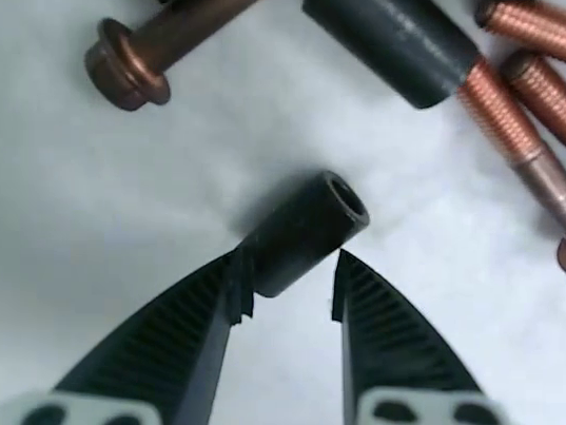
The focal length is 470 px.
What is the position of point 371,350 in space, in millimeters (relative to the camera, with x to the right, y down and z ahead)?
(17, 26, 92)

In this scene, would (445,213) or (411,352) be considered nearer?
(411,352)

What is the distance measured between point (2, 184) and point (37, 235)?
17mm

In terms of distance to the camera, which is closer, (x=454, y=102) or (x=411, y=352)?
(x=411, y=352)

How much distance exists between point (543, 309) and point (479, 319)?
0.064 ft

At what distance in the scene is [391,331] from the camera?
3.85 inches

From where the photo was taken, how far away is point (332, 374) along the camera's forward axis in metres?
0.17

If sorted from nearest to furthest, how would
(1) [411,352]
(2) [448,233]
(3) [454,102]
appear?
1. (1) [411,352]
2. (3) [454,102]
3. (2) [448,233]

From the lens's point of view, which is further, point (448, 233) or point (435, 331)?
point (448, 233)

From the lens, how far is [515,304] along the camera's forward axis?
14.8cm

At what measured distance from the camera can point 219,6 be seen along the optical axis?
90 millimetres

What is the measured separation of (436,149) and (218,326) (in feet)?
0.22

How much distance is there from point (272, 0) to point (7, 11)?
0.06 metres

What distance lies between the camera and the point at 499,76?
0.10 m

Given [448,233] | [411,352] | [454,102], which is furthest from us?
[448,233]

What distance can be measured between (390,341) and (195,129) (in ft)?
0.21

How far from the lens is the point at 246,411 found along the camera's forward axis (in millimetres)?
177

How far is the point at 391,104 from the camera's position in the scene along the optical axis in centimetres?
11.2

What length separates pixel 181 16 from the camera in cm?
9.0

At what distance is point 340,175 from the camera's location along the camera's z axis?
0.12 m

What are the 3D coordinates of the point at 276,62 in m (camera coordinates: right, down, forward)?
(-0.001, -0.034, 0.106)

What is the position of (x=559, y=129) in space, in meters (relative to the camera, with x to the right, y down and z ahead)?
(0.063, -0.019, 0.109)

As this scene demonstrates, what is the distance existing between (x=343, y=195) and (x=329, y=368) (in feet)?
0.24
